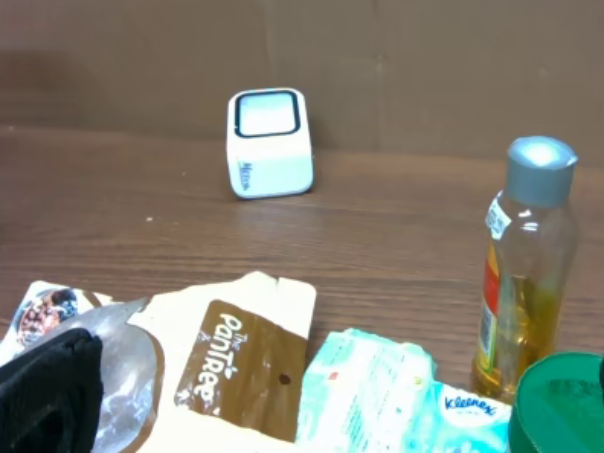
**hmm, the yellow bottle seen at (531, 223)... left of my hand or right?**
Right.

**Report the depth value at the yellow bottle. Report lengths in inches.**
9.4 inches.

